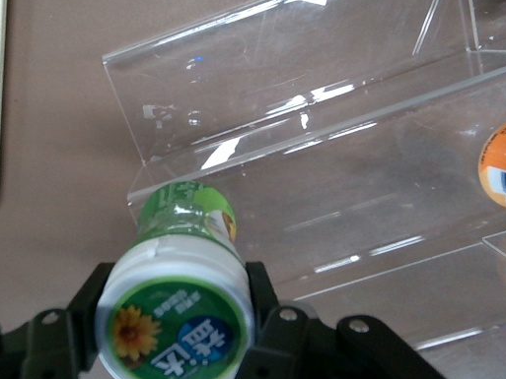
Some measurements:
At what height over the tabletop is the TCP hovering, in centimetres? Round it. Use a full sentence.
The fingertips are 14 centimetres off the tabletop.
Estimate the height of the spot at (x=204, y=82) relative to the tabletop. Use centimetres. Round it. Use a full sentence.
Measured up from the tabletop, the spot at (x=204, y=82) is at 0 centimetres.
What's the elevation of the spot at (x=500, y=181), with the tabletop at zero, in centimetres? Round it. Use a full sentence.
Measured up from the tabletop, the spot at (x=500, y=181) is at 10 centimetres.
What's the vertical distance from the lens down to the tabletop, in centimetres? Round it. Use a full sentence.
The camera is 28 centimetres above the tabletop.
